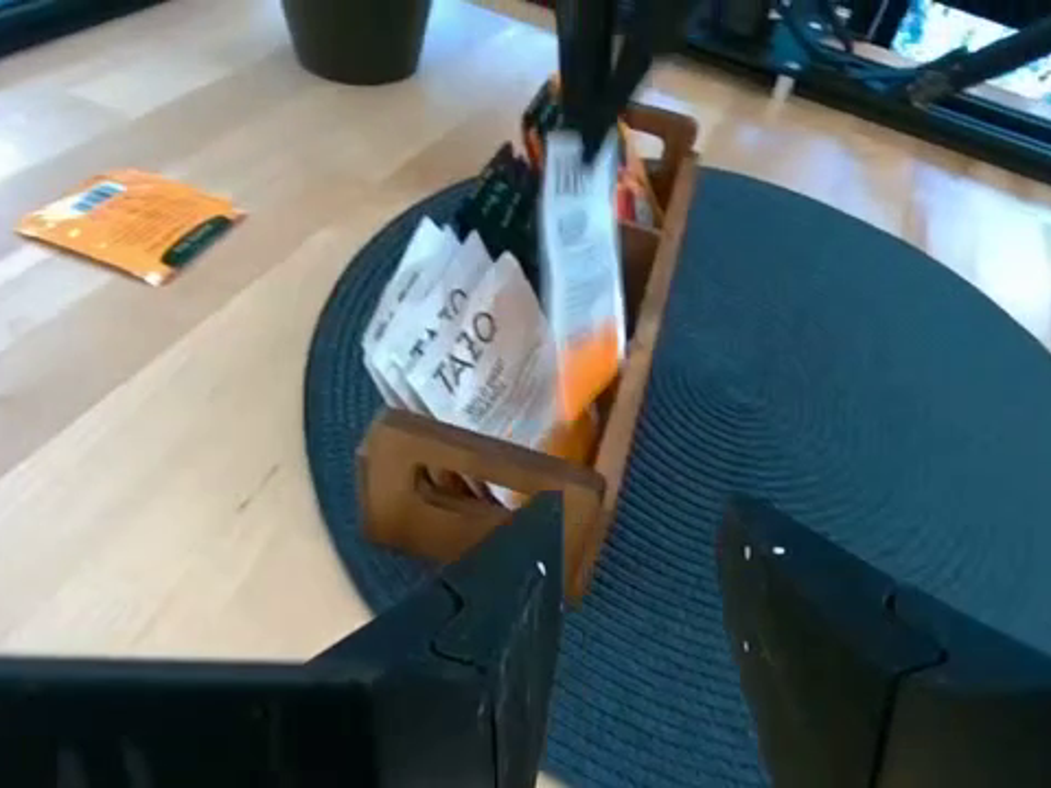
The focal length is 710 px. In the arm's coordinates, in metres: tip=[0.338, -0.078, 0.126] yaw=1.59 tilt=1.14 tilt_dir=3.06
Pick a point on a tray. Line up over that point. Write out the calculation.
Tray: at (502, 473)
Going straight down, the gripper lands at: (487, 783)
Offset right in the picture ≈ -0.010 m, after correcting for the viewing angle (in raw pixels, the point is right of the landing spot)
Offset up in the picture ≈ 0.061 m
Picture right, in the arm's axes = (cos(yaw), sin(yaw)) = (cos(1.59), sin(1.59)) = (-0.019, 1.000)
Picture up, in the arm's axes = (-sin(yaw), cos(yaw)) = (-1.000, -0.019)
Move = offset right × picture right + offset up × picture up = -0.010 × (-0.019, 1.000) + 0.061 × (-1.000, -0.019) = (-0.061, -0.011) m
Goal = tip + move = (0.338, -0.078) + (-0.061, -0.011) = (0.277, -0.089) m
Distance to move = √((-0.061)² + (-0.011)²) = 0.062 m
Lined up already (within 0.02 m)? 0.062 ≥ 0.02, so no
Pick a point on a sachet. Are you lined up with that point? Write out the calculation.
Sachet: at (581, 261)
Going straight down, the gripper lands at: (487, 783)
Offset right in the picture ≈ 0.005 m
Offset up in the picture ≈ 0.122 m
Picture right, in the arm's axes = (cos(yaw), sin(yaw)) = (cos(1.59), sin(1.59)) = (-0.019, 1.000)
Picture up, in the arm's axes = (-sin(yaw), cos(yaw)) = (-1.000, -0.019)
Move = offset right × picture right + offset up × picture up = 0.005 × (-0.019, 1.000) + 0.122 × (-1.000, -0.019) = (-0.122, 0.003) m
Goal = tip + move = (0.338, -0.078) + (-0.122, 0.003) = (0.216, -0.075) m
Distance to move = √((-0.122)² + 0.003²) = 0.122 m
Lined up (within 0.02 m)? 0.122 ≥ 0.02, so no
